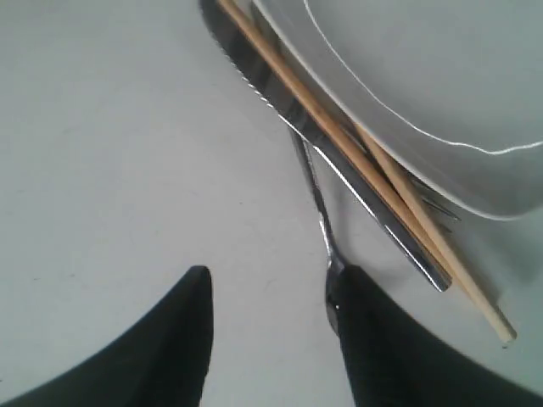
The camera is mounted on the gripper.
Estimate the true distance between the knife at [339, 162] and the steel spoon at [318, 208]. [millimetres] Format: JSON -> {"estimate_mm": 28}
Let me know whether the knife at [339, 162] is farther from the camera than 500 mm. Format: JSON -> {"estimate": false}
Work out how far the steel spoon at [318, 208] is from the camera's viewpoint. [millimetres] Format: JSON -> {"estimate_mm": 230}
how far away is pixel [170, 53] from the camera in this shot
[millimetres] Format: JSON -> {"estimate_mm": 236}
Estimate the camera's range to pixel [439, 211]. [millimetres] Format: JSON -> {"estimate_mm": 230}
